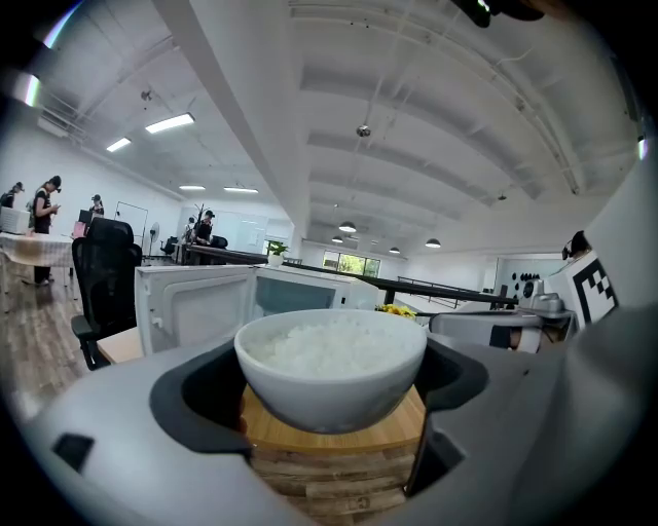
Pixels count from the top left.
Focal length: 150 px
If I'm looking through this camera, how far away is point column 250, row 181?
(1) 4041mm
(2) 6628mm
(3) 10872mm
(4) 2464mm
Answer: (1)
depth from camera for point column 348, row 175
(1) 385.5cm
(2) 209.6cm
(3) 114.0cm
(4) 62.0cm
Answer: (1)
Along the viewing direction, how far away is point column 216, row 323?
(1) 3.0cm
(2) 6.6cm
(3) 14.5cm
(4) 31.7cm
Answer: (4)
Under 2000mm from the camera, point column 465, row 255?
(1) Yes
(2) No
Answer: (2)
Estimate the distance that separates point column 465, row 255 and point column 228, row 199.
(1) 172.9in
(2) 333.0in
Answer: (2)
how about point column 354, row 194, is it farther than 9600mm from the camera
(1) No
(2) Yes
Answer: (1)
